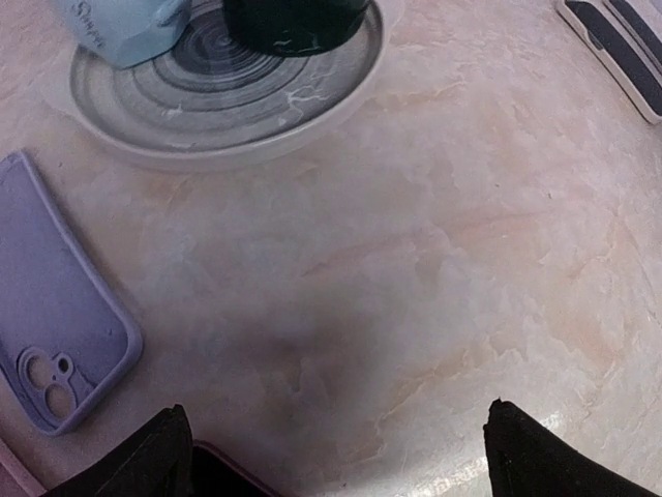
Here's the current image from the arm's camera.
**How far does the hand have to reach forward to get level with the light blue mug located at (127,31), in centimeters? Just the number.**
11.1

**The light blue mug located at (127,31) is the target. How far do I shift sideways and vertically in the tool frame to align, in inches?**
4.0 to the left, then 4.8 up

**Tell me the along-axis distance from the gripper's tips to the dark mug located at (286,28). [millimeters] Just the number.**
132

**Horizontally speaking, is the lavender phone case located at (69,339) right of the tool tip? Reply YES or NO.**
NO

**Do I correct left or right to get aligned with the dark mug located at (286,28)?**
left

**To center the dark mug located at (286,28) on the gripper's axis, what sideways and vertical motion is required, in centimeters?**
2.4 to the left, then 11.6 up

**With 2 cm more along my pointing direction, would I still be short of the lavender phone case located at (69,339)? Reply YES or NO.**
YES

